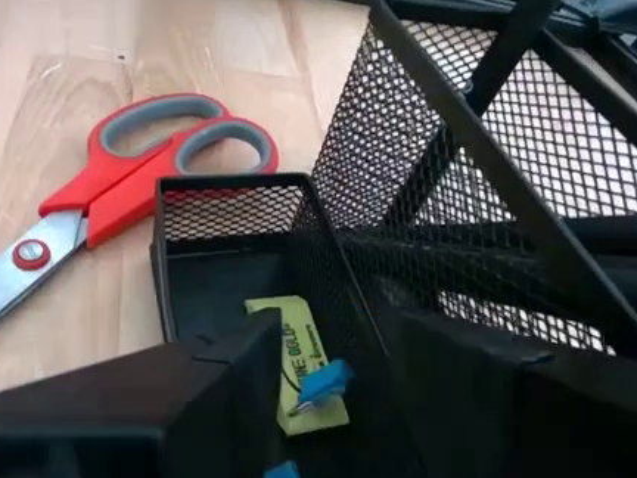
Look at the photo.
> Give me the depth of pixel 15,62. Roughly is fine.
22 centimetres
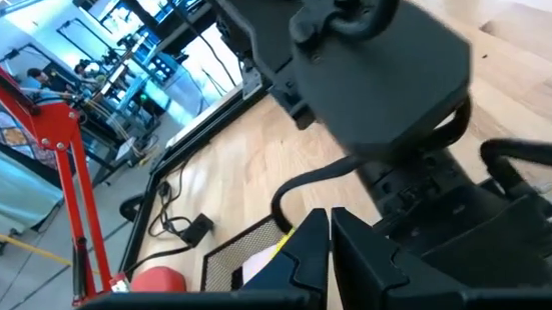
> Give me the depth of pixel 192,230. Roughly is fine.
45 centimetres
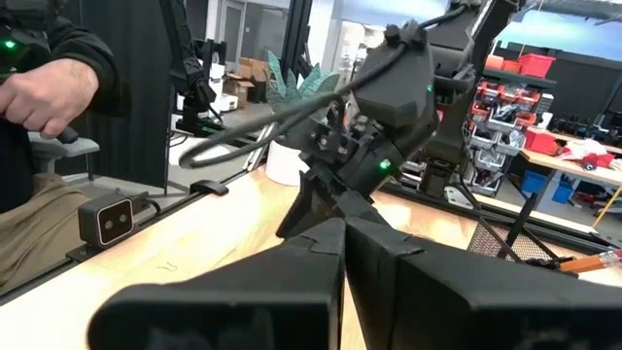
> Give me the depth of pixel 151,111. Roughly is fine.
184 centimetres
